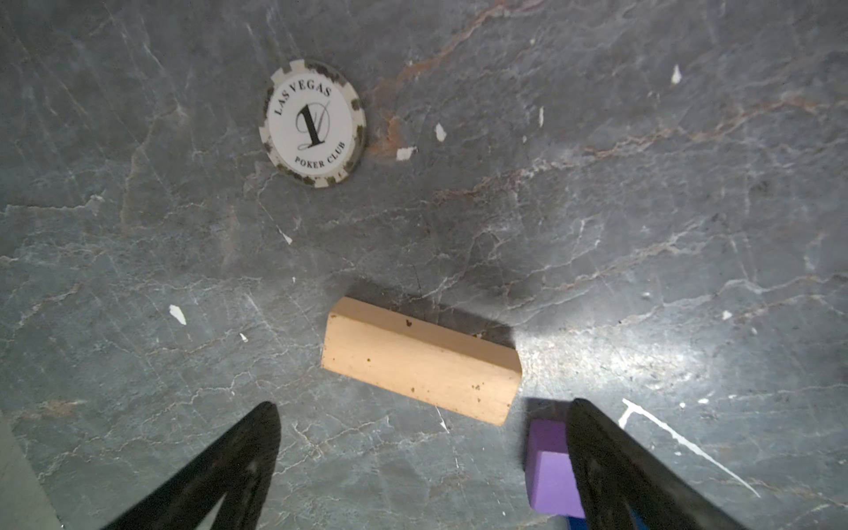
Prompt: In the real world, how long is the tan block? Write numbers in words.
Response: seventy-five millimetres

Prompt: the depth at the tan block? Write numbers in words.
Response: one hundred thirteen millimetres

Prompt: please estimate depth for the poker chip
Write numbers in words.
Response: one hundred six millimetres

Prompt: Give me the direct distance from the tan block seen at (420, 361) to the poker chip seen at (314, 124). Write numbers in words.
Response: ninety millimetres

